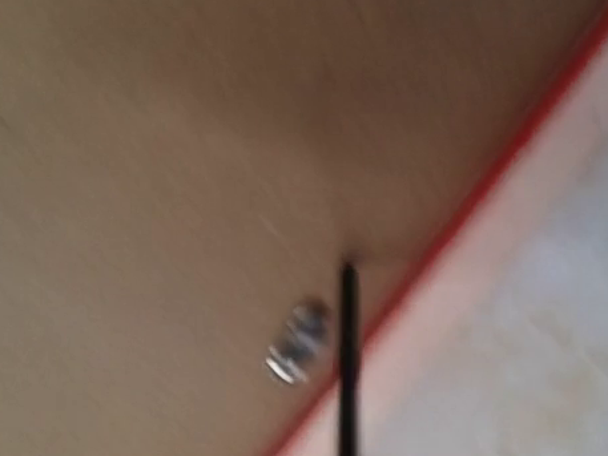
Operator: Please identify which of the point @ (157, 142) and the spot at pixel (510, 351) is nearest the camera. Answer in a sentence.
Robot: The point @ (157, 142) is closer to the camera.
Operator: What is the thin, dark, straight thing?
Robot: It looks like a black rod or stick, possibly part of a tool, but its exact identity isn't clear.
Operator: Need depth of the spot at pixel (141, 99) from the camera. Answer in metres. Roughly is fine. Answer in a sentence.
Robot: Its depth is about 0.15 m.
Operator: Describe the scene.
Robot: A blurry close-up shows a plain brown surface with a red edge running diagonally, and a paler area beyond it. A small shiny metallic object lies on the brown surface, next to a thin black rod that comes up from the bottom of the view.
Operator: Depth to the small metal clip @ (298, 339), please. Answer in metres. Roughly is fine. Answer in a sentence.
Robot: Its depth is about 0.18 m.
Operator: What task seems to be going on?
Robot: It may be reaching for or probing near a small item on a flat surface, though the blurry view doesn't make the task certain.
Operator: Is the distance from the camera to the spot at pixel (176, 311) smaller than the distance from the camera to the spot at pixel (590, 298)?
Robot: yes
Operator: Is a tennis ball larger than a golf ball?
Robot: Yes, a tennis ball is larger than a golf ball.
